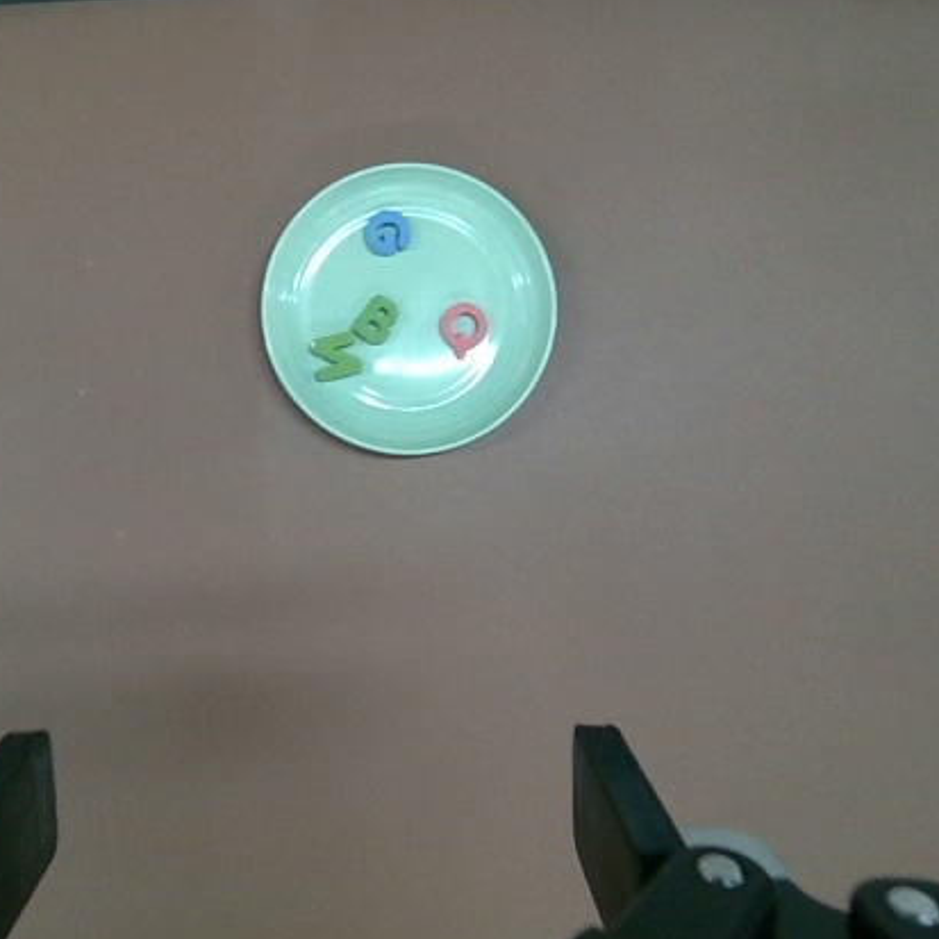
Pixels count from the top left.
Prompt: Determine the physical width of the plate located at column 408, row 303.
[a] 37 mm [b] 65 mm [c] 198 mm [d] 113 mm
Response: c

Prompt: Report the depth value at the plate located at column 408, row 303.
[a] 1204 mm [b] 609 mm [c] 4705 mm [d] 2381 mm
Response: b

